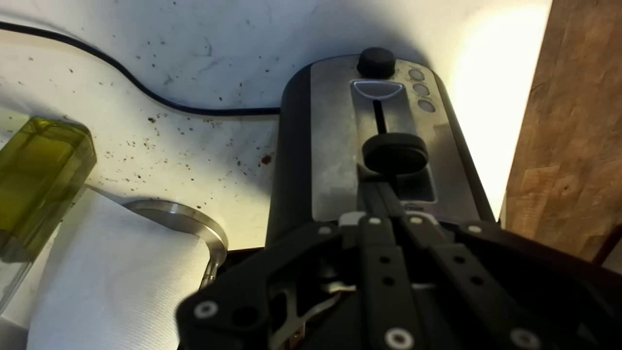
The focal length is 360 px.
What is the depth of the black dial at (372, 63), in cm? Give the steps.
True size ≈ 2.8 cm
Endpoints: (357, 63), (395, 63)
Apparent size = 395 - 357 = 38 px
Depth = focal length · true size / apparent size = 360 · 2.8 / 38 = 26.5 cm
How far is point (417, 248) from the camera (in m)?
0.112
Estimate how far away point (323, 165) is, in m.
0.206
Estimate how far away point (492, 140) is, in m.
0.370
